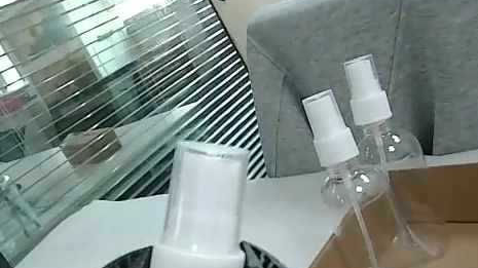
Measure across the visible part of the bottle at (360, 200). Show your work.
Physical span ≈ 3.2 cm
Edges: (337, 209), (388, 191)
Apparent span = √((388 − 337)² + (209 − 191)²) = 54 px
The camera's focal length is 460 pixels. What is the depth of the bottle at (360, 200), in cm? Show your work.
Depth = focal length × physical span ÷ apparent span = 460 × 3.2 ÷ 54 = 27.3 cm
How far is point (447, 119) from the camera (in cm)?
41.7
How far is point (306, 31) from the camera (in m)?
0.447
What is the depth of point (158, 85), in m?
1.047
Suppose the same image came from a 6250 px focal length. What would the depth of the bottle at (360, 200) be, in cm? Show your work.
Depth = focal length × physical span ÷ apparent span = 6250 × 3.2 ÷ 54 = 370.4 cm
